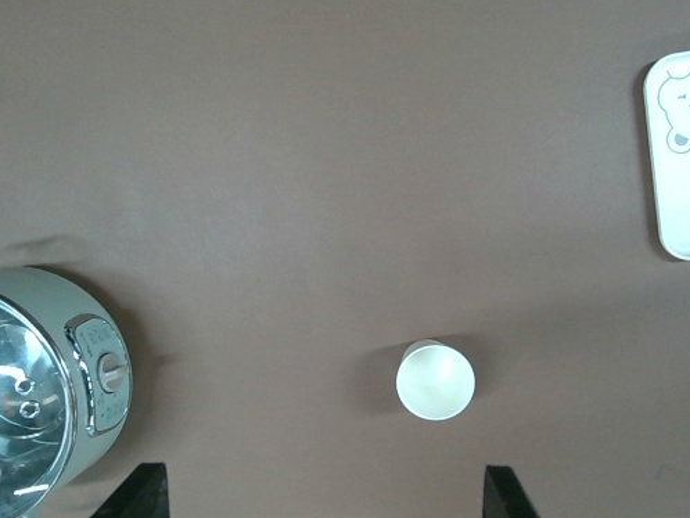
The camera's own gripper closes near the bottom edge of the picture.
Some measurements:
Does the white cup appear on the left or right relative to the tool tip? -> right
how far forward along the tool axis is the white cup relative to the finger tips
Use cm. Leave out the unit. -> 38.6
